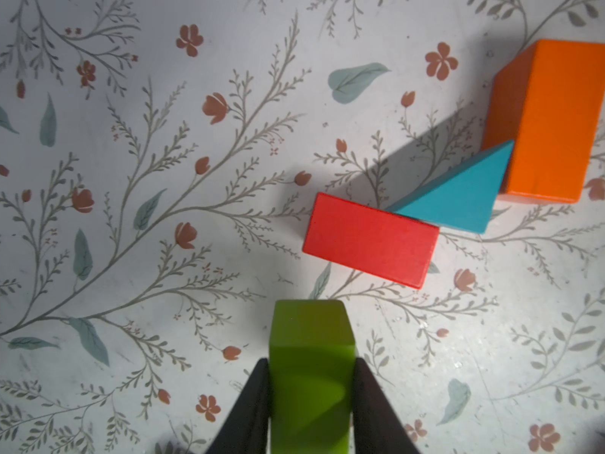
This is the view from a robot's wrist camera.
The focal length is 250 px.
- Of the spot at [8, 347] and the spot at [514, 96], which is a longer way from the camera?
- the spot at [8, 347]
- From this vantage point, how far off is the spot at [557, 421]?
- approx. 136 millimeters
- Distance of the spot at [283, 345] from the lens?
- approx. 83 millimeters
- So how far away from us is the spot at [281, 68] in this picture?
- approx. 145 millimeters
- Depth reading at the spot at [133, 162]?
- approx. 163 millimeters
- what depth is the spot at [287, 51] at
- approx. 144 millimeters
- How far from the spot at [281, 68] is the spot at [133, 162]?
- approx. 107 millimeters
